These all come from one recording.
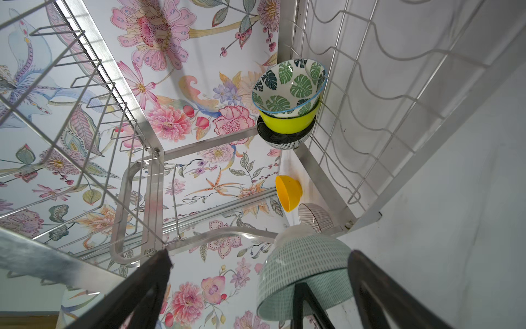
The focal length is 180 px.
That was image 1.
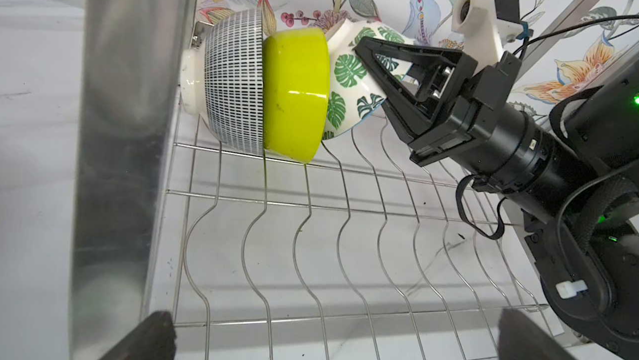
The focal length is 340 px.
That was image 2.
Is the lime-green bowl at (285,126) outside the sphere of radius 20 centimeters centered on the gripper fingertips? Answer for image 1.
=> yes
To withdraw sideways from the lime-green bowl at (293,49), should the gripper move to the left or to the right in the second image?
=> right
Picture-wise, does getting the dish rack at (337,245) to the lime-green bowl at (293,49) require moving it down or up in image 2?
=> up
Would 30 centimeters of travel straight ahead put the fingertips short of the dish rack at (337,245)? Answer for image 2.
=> no
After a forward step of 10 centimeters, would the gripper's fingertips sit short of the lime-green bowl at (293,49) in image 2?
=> yes
